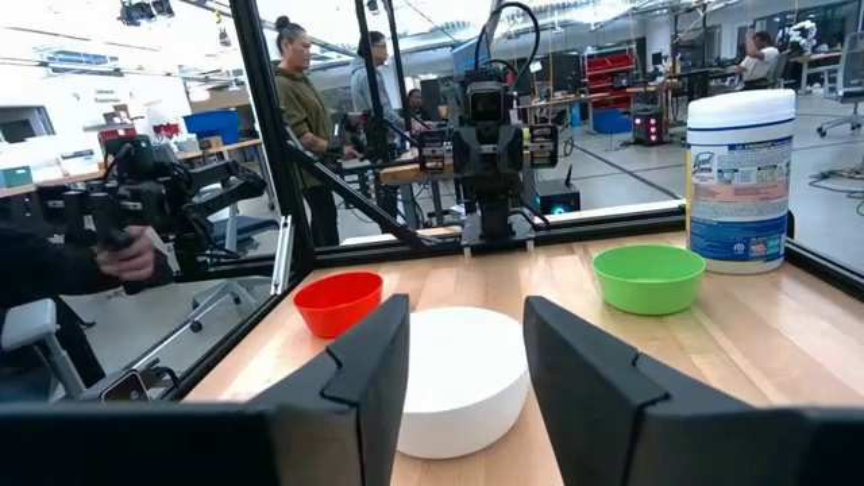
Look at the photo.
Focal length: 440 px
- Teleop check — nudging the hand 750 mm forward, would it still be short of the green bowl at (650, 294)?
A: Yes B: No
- B: No
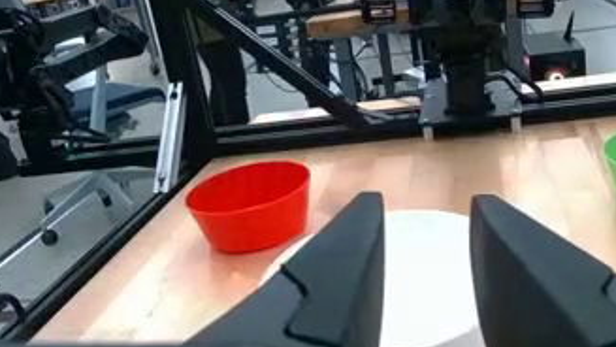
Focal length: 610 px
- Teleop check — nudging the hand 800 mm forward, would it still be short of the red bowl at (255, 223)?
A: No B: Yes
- A: No
